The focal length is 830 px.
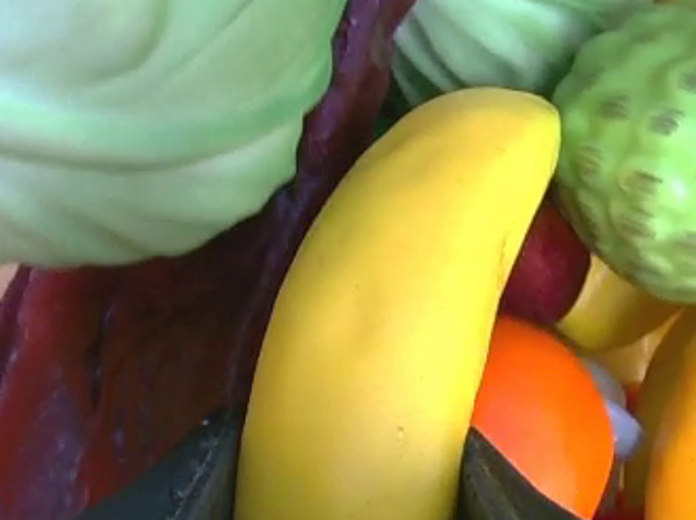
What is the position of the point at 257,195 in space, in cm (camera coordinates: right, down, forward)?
(-1.5, -1.0, 13.5)

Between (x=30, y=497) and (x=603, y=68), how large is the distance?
15.2cm

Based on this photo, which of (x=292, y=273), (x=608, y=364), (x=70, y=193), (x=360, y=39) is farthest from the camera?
(x=608, y=364)

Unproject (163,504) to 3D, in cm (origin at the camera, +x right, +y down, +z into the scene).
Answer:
(-2.2, 2.9, 9.6)

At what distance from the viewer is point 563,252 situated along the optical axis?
0.709 feet

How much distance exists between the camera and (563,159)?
0.195 metres

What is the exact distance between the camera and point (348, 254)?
0.128 m

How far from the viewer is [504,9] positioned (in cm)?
21.2

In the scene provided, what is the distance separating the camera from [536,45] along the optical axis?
0.215 meters

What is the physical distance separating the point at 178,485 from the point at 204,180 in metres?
0.043

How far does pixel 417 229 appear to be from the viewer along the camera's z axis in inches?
5.10

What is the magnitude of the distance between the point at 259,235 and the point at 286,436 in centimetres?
6.0

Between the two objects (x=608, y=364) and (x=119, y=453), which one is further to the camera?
(x=608, y=364)

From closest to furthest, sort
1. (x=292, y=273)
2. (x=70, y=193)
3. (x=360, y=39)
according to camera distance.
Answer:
(x=70, y=193) → (x=292, y=273) → (x=360, y=39)

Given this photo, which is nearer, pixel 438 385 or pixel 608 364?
pixel 438 385

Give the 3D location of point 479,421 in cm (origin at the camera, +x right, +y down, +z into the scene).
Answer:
(2.6, 3.2, 16.2)

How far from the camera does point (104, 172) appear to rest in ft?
0.354

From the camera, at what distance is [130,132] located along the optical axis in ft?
0.343

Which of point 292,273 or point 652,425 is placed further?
point 652,425

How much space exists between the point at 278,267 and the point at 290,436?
5.7 cm

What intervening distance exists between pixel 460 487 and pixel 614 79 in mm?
110

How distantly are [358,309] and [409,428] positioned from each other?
0.019 metres

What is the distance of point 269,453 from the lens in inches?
4.61
